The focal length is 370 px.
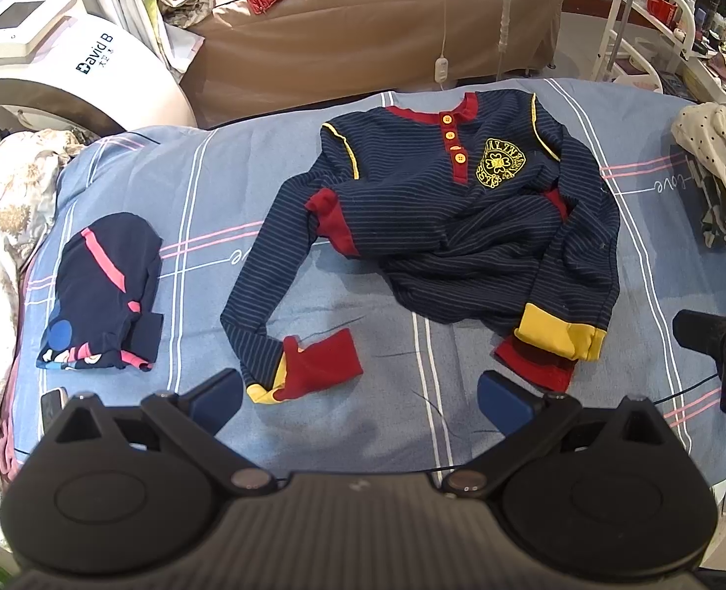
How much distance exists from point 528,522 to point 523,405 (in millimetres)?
55

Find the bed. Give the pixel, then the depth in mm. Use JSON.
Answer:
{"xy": [305, 129], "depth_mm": 472}

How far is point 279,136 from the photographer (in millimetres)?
473

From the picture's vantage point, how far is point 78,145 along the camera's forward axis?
55.3 centimetres

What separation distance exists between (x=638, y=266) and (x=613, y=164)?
6.07 inches

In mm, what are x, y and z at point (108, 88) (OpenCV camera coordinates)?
(-563, -452, 575)

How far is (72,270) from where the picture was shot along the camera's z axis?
437mm

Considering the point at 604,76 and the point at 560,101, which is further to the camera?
the point at 604,76

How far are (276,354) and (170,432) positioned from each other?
276 mm

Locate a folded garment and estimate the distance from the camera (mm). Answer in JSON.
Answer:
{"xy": [103, 288], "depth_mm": 414}

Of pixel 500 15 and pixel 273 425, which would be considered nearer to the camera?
pixel 273 425

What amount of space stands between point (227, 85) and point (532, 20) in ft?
3.474

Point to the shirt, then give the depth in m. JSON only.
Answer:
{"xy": [454, 223], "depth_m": 0.384}

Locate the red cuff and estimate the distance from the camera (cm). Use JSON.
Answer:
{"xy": [325, 357], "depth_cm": 36.5}

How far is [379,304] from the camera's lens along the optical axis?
15.19 inches

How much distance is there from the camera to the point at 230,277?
1.352ft

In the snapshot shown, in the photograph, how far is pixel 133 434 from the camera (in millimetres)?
82

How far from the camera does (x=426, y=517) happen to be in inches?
2.08

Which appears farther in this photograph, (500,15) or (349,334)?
(500,15)

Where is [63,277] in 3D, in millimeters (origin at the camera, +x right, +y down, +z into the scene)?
(-465, -24, 435)

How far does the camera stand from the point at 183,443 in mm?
71
